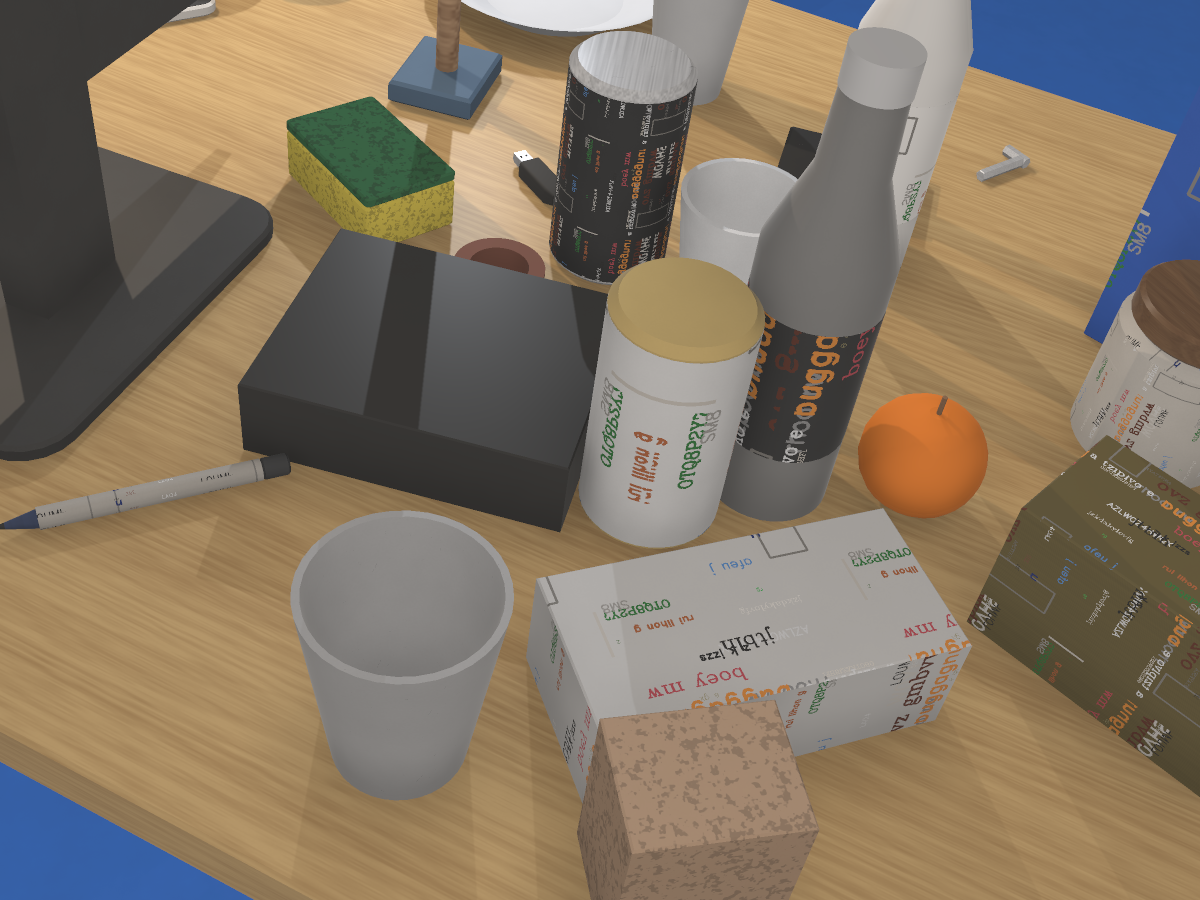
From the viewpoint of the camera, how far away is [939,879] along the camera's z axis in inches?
21.25

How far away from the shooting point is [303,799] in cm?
53.3

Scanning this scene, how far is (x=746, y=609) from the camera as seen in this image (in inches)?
21.80

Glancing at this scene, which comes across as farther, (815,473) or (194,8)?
(194,8)

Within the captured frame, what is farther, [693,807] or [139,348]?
[139,348]

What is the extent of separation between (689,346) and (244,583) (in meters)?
0.22

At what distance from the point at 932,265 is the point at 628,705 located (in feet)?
1.35

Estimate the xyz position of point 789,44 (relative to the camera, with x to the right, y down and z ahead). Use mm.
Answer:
(134, -286, 991)

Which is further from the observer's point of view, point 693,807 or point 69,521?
point 69,521

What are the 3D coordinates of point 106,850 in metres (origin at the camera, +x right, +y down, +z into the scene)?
(-0.508, 0.412, 1.444)

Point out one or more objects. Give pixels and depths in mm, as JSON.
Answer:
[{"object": "can", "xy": [620, 153], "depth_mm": 710}, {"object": "cup", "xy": [401, 626], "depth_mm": 550}]

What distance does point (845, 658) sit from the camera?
1.779 feet

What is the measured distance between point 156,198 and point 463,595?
360 millimetres

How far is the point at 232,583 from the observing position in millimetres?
601

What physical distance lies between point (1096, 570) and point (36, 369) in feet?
1.59

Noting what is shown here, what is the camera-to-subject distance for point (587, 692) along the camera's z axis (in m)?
0.52

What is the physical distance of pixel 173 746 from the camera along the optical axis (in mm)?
542

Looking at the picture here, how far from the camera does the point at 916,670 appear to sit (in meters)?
0.55
